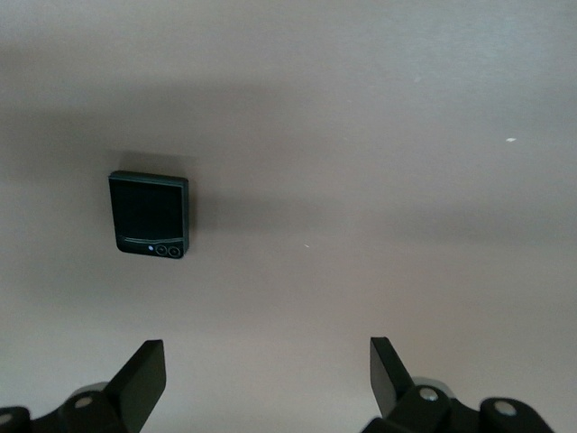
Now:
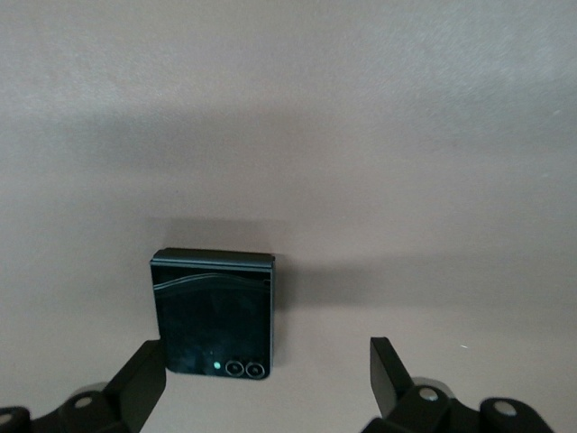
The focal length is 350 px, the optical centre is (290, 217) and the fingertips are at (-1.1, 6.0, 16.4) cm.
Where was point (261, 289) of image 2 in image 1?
[176, 197]
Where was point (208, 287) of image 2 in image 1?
[145, 195]
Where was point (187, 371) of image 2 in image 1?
[131, 251]
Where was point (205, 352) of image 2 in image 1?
[143, 238]
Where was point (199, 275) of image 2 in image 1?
[140, 187]
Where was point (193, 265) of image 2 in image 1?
[136, 180]
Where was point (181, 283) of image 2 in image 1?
[128, 191]
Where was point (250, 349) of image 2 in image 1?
[170, 237]
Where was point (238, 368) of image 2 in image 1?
[163, 250]
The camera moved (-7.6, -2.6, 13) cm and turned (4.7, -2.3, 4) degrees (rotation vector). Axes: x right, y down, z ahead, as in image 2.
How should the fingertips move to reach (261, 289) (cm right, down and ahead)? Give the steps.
Match in image 1: (176, 197)
Lens distortion: small
Without the rotation = (176, 197) rotated by (-4.7, 2.3, -4) degrees = (191, 233)
Parallax in x = 191 - 261 = -70 px
Pixels from centre = 191 - 290 = -99 px
Depth = (focal length * move right - pixels from centre * move ahead) / parallax = (350 * (-7.6) - (-99) * 13) / (-70) = (-2660 - (-1287)) / (-70) = -1373 / (-70) = 19.6 cm
Right of the camera = (x - centre x) * depth / focal length = (261 - 290) * 19.6 / 350 = -1.6 cm
Down from the camera = (y - centre y) * depth / focal length = (289 - 217) * 19.6 / 350 = 4.0 cm
Offset = (right, down, depth) - fingertips = (-1.6, 4.0, 19.6) - (-1.1, 6.0, 16.4) = (-0.5, -2.0, 3.2) cm
If I closed now, would that point be between the fingertips? no
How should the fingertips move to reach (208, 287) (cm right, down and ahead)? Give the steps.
Match in image 1: (145, 195)
Lens distortion: small
Without the rotation = (145, 195) rotated by (-4.7, 2.3, -4) degrees = (161, 233)
Parallax in y = 233 - 287 = -54 px
Pixels from centre = 233 - 217 = 16 px
Depth = (focal length * move down - pixels from centre * move ahead) / parallax = (350 * (-2.6) - 16 * 13) / (-54) = (-910 - 208) / (-54) = -1118 / (-54) = 20.7 cm
Right of the camera = (x - centre x) * depth / focal length = (208 - 290) * 20.7 / 350 = -4.8 cm
Down from the camera = (y - centre y) * depth / focal length = (287 - 217) * 20.7 / 350 = 4.1 cm
Offset = (right, down, depth) - fingertips = (-4.8, 4.1, 20.7) - (-1.1, 6.0, 16.4) = (-3.7, -1.9, 4.3) cm
If I closed now, would that point be between the fingertips? no
